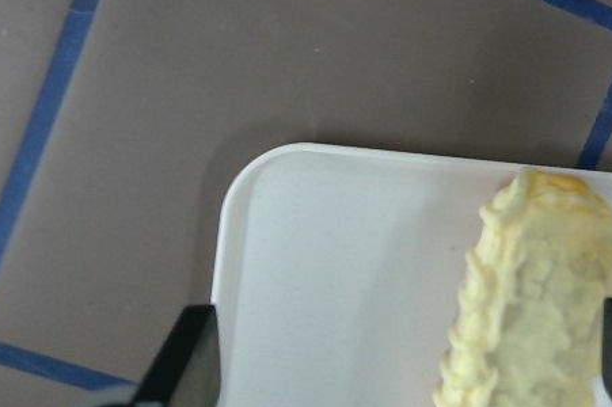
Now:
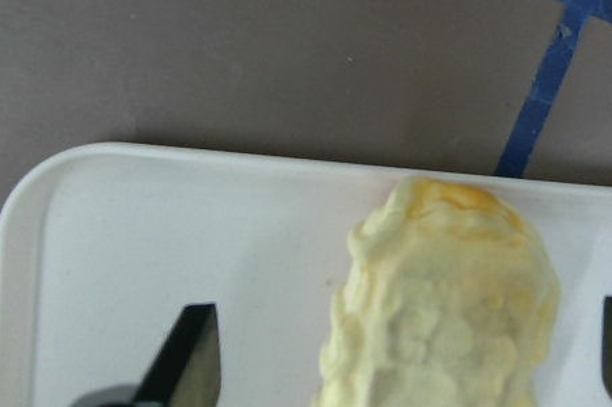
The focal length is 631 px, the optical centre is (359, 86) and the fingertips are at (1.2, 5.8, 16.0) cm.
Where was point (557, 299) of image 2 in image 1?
out of view
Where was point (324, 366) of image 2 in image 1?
[465, 303]
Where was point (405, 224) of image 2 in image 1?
[526, 201]
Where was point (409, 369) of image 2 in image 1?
[529, 303]
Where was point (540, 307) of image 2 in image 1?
out of view
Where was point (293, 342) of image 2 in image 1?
[426, 291]
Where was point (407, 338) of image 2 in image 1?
[529, 281]
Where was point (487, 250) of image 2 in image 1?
[585, 220]
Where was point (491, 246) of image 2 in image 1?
[587, 217]
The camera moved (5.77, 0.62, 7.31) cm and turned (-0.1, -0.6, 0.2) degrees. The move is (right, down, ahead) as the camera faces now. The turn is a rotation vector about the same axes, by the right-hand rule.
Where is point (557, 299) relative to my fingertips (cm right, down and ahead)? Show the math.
Match in image 1: out of view, so can't triangulate
Estimated depth ≈ 19.0 cm
Right of the camera = (x - centre x) * depth / focal length = (557 - 359) * 19.0 / 631 = 6.0 cm
Down from the camera = (y - centre y) * depth / focal length = (299 - 86) * 19.0 / 631 = 6.4 cm
Offset = (right, down, depth) - fingertips = (6.0, 6.4, 19.0) - (1.2, 5.8, 16.0) = (4.8, 0.6, 3.0) cm
Would closing now pinch that exact spot? no
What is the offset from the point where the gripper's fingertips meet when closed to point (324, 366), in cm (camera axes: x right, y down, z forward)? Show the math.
Match in image 1: (465, 303)
Lens distortion: small
With the camera's turn undone = (465, 303) rotated by (0.1, 0.6, -0.2) degrees = (472, 302)
Parallax in x = 472 - 324 = 148 px
Pixels from centre = 472 - 359 = 113 px
Depth = (focal length * move right - pixels from centre * move ahead) / parallax = (631 * 5.77 - 113 * 7.31) / 148 = (3640.87 - 826.03) / 148 = 2814.84 / 148 = 19.0 cm
Right of the camera = (x - centre x) * depth / focal length = (324 - 359) * 19.0 / 631 = -1.1 cm
Down from the camera = (y - centre y) * depth / focal length = (366 - 86) * 19.0 / 631 = 8.4 cm
Offset = (right, down, depth) - fingertips = (-1.1, 8.4, 19.0) - (1.2, 5.8, 16.0) = (-2.3, 2.6, 3.0) cm
Would closing now pinch that exact spot? no
